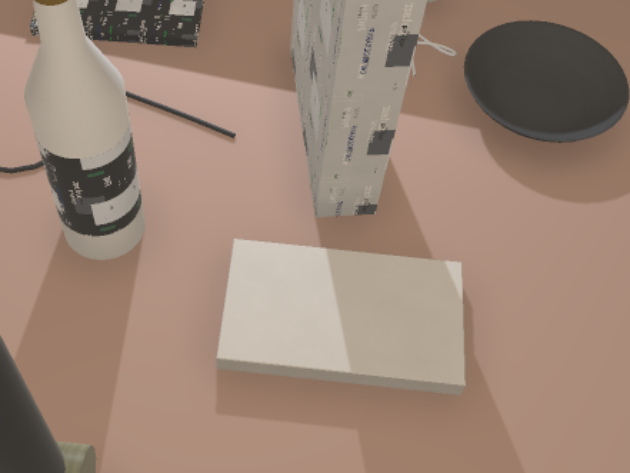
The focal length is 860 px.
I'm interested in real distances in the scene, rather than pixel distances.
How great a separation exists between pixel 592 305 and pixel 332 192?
0.26 metres

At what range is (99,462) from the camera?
68.2 cm

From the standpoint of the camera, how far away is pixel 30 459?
0.47 meters

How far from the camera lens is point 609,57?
0.93 meters

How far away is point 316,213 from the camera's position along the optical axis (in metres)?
0.82

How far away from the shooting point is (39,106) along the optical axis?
2.046 feet

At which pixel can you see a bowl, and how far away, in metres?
[546,82], 0.943 metres

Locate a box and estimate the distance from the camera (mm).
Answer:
(353, 37), 634 mm

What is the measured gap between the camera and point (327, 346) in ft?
2.40

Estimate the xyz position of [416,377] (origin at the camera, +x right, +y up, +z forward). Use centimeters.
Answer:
(8.4, -11.7, 72.1)

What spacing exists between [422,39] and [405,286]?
13.15 inches

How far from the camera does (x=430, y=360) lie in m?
0.73

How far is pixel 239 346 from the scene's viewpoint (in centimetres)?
72.3

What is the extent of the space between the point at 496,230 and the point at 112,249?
363mm

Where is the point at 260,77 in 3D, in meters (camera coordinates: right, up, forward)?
(-0.058, 0.170, 0.921)
